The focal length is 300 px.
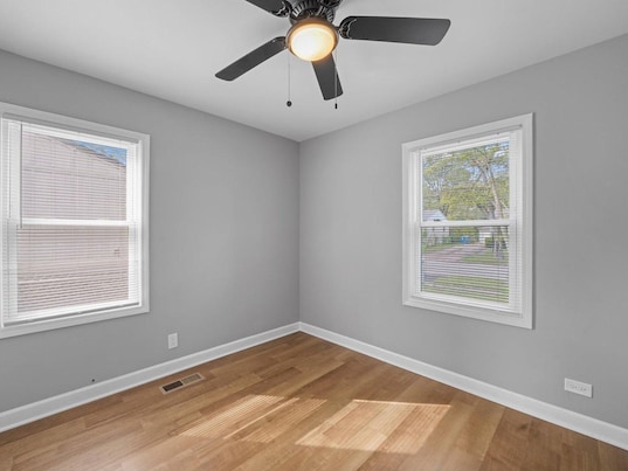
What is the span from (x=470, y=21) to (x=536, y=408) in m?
2.70

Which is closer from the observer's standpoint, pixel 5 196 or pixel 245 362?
pixel 5 196

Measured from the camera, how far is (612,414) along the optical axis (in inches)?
79.5

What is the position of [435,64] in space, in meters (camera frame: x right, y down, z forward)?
(0.92, -1.30, 2.26)

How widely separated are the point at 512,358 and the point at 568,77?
6.91 ft

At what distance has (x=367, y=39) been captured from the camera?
5.03 feet

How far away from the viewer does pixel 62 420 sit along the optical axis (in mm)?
2086

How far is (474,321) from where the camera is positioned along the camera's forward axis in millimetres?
2593

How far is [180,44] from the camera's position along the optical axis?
196 cm

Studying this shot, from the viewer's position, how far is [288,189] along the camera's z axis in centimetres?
394

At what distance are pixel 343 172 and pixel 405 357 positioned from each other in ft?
6.95

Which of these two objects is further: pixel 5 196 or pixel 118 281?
pixel 118 281

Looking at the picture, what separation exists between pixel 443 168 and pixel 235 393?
8.97ft

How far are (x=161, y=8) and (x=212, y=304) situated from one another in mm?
2538

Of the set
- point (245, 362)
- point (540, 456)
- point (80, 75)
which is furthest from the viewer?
point (245, 362)

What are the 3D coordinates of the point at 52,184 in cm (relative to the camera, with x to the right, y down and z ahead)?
(-200, -39, 217)

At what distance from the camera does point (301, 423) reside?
7.03 ft

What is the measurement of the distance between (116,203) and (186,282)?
37.9 inches

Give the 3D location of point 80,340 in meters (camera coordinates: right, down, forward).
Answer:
(-1.86, 0.83, 2.29)

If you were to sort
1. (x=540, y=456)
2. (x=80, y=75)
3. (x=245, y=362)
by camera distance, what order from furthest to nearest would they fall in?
1. (x=245, y=362)
2. (x=80, y=75)
3. (x=540, y=456)

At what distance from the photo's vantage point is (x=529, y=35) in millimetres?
1943

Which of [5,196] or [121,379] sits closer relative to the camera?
[5,196]

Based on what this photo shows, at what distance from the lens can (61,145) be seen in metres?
2.22
